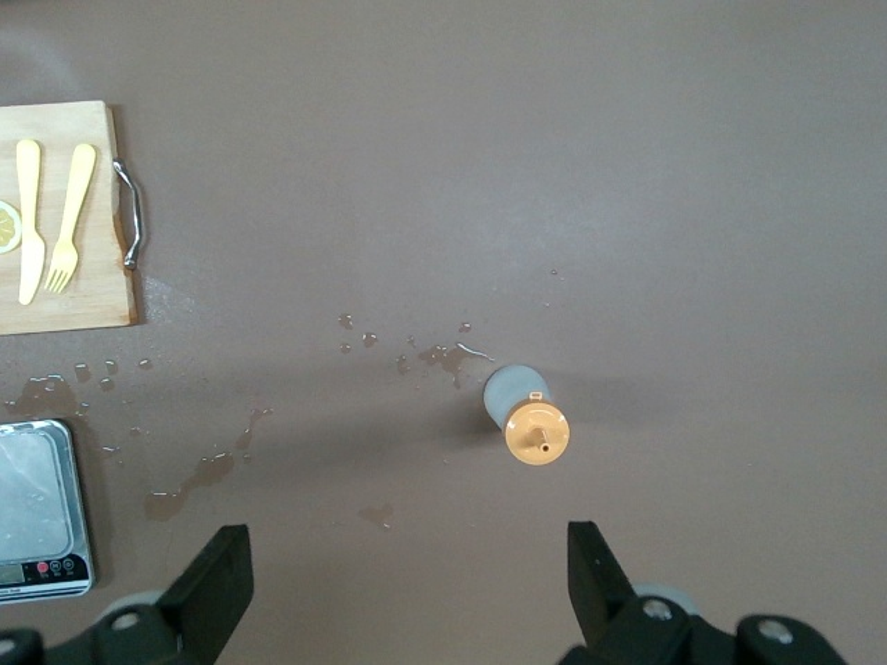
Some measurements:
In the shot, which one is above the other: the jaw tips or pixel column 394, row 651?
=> the jaw tips
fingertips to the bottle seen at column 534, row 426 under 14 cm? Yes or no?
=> no
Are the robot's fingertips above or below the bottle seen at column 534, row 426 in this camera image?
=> below
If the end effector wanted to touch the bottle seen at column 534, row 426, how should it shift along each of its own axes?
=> right: 8.5 cm, then down: 4.7 cm, then forward: 27.2 cm
